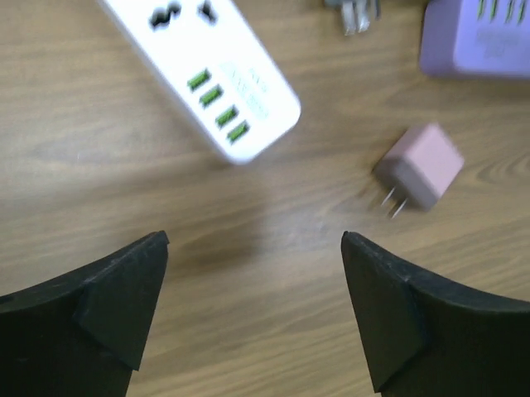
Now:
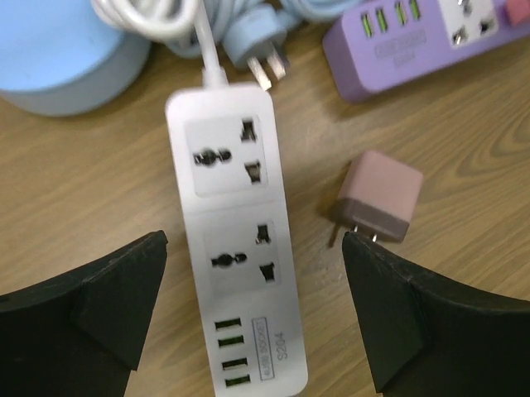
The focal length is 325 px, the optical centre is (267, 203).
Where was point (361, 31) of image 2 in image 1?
[474, 11]
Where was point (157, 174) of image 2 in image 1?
hidden
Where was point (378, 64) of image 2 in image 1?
[473, 49]
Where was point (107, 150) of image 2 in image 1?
hidden
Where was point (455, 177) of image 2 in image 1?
[474, 178]
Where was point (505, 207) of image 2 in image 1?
[499, 218]
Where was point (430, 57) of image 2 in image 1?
[513, 62]
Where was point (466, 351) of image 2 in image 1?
on the gripper
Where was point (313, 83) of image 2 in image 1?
[400, 44]
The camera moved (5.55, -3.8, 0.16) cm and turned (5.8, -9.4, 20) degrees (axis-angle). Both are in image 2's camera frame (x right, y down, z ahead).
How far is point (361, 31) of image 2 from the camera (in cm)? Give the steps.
Match in image 1: (474, 11)
Lens distortion: small
Without the rotation = (474, 11) rotated by (-5.8, 9.4, -20) degrees = (459, -34)
Parallax in x = 459 - 361 = 98 px
Pixels from centre = 459 - 267 = 192 px
Depth = (focal length · move right - pixels from centre · move ahead) / parallax = (325 · 5.55 - 192 · 0.16) / 98 = (1803.75 - 30.72) / 98 = 1773.03 / 98 = 18.1 cm
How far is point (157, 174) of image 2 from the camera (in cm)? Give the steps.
Match in image 1: hidden, so can't triangulate
Estimated depth ≈ 19.5 cm
